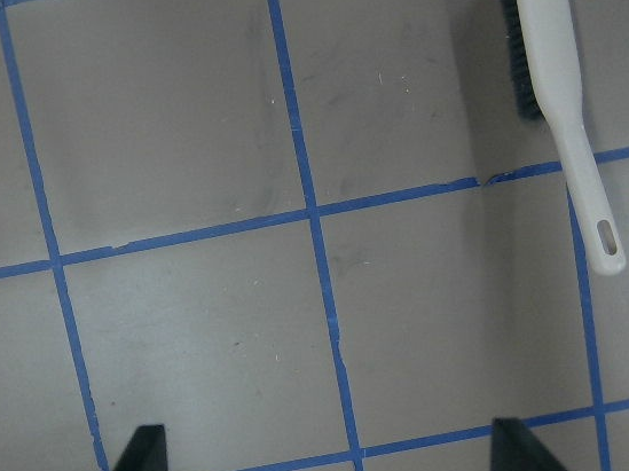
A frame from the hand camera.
With the gripper as reference, the brush handle at pixel column 605, row 251 sits to the right.
The depth of the brush handle at pixel column 605, row 251 is 40.6 cm.
